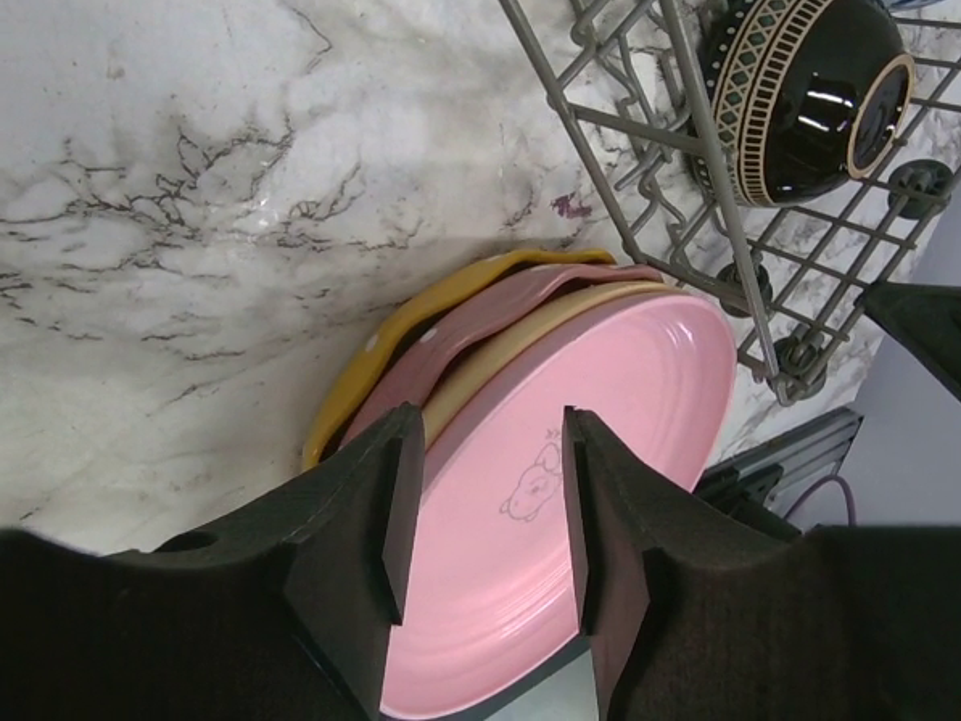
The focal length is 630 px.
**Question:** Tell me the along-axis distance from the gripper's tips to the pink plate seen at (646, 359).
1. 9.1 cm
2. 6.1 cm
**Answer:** 1

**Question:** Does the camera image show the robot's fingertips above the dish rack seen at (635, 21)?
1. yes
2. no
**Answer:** 2

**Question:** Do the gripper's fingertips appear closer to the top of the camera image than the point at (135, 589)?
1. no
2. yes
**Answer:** 2

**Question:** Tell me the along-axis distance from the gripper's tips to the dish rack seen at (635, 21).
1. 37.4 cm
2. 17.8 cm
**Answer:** 2

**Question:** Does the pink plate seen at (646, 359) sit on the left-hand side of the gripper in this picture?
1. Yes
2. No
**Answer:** 2

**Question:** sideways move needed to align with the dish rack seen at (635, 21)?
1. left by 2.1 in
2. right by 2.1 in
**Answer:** 2

